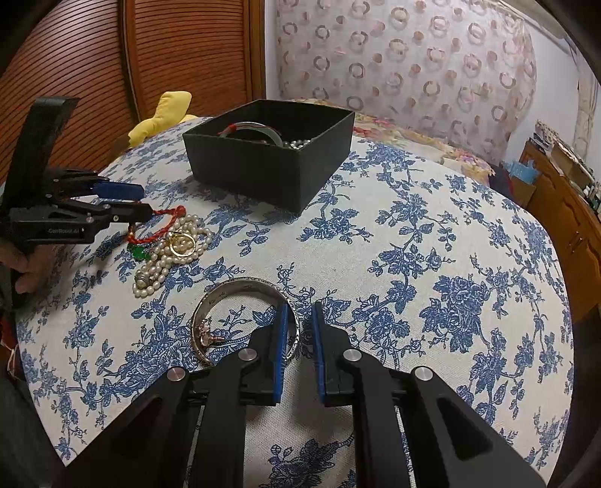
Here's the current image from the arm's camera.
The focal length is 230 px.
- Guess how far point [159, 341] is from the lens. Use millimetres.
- The camera is 116 millimetres from point [159, 341].
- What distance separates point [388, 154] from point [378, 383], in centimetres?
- About 27.1 centimetres, straight-line.
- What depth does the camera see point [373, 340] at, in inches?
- Close to 4.7 inches.
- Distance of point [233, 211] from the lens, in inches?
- Depth: 7.5 inches.
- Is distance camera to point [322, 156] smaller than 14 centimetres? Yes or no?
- no
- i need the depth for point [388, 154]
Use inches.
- That's 10.2 inches.
